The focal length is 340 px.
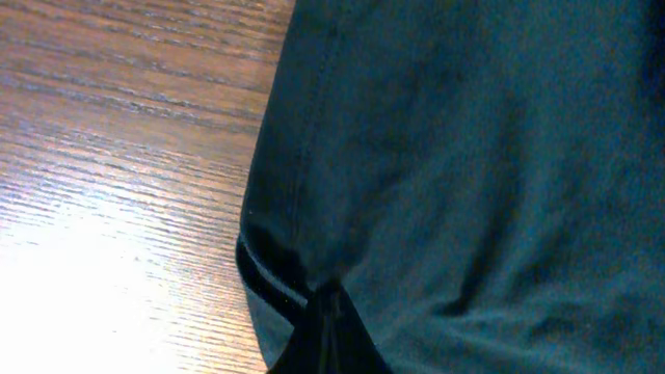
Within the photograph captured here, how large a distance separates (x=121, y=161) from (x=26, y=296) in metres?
0.06

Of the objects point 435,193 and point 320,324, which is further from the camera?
point 435,193

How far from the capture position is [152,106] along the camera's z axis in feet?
0.30

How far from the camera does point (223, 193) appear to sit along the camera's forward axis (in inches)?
3.87

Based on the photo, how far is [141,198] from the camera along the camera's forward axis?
0.322 feet

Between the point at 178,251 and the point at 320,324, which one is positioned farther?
the point at 178,251

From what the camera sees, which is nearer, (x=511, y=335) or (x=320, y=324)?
(x=320, y=324)

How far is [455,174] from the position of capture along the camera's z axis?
0.10m

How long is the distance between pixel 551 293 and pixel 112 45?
143 mm

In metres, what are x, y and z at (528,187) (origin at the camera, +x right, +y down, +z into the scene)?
(0.056, 0.000, 0.096)

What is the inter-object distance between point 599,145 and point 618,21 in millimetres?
32

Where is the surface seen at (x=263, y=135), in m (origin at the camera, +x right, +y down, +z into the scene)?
(-0.019, -0.014, 0.094)

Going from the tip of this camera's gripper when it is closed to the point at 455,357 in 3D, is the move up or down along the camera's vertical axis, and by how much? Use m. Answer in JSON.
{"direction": "down", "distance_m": 0.022}

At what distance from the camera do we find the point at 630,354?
0.11m

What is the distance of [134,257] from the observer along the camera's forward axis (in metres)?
0.10

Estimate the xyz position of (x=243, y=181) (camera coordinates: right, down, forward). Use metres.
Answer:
(-0.026, -0.002, 0.098)

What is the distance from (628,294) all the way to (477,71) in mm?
83

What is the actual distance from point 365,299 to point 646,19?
0.353ft

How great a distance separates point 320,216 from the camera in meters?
0.10

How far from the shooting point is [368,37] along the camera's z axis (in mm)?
88

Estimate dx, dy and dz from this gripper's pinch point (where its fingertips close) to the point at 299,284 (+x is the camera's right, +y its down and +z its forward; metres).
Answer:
(-0.009, -0.004, 0.007)

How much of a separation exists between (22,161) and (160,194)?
39mm

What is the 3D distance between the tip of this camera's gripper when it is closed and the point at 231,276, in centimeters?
3.3

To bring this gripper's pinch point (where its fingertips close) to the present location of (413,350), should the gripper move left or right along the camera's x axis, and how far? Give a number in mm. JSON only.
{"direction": "right", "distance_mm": 27}

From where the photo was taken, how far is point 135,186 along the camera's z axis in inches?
3.82
